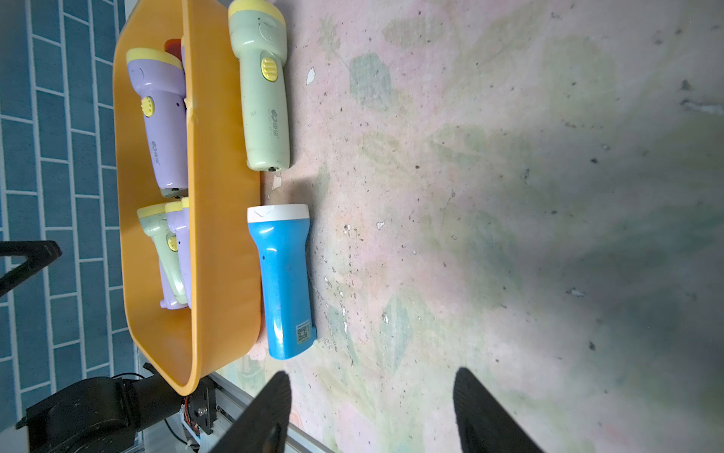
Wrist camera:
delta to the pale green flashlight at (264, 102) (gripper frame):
Left 8.5 centimetres, up 8.5 centimetres, forward 17.0 centimetres
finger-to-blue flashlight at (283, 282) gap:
12.3 centimetres
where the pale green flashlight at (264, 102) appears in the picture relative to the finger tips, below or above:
Above
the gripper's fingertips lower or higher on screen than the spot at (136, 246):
Lower
